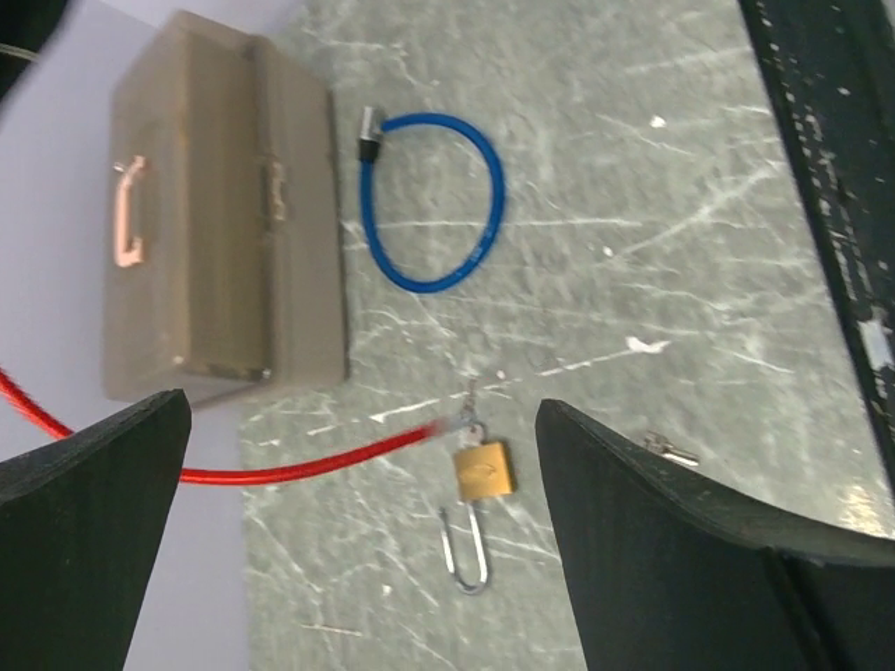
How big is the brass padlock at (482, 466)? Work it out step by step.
Physical size ~ 4.5 cm
Opposite edges: (478, 445), (488, 496)
Size in pixels = sqrt((488 - 478)**2 + (496 - 445)**2) = 52 px
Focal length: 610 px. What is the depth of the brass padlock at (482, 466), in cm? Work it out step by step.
Distance = focal length * physical size / size in pixels = 610 * 4.5 / 52 = 52.8 cm
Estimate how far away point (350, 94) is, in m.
0.758
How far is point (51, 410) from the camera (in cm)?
69.0
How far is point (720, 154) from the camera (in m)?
0.439
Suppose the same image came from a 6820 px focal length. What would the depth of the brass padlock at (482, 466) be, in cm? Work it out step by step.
Distance = focal length * physical size / size in pixels = 6820 * 4.5 / 52 = 590.2 cm
